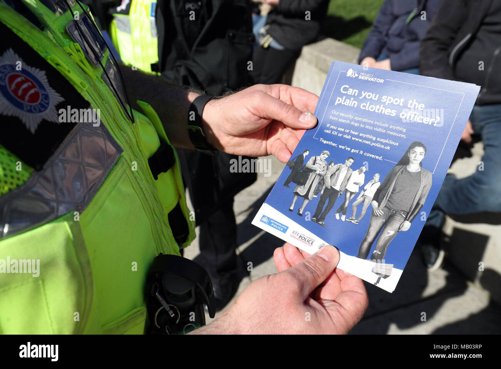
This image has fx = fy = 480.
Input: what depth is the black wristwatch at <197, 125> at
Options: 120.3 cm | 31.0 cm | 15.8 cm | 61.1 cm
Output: 61.1 cm
